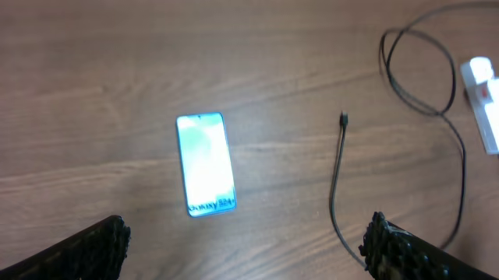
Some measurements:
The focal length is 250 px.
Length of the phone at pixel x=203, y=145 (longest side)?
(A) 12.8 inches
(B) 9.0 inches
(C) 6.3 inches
C
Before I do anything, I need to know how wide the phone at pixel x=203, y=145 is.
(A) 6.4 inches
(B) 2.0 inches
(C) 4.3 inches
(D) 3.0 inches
D
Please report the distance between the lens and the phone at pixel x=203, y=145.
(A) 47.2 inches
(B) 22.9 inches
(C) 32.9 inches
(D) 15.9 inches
D
